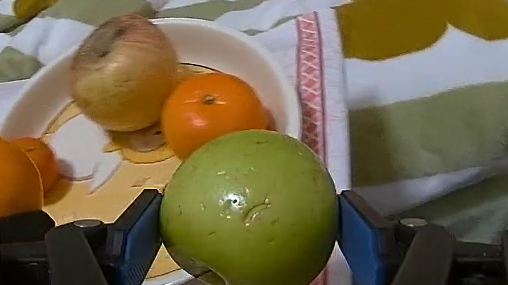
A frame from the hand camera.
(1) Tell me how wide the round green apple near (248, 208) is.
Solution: 4.5 centimetres.
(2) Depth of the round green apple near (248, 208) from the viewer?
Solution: 11.4 centimetres.
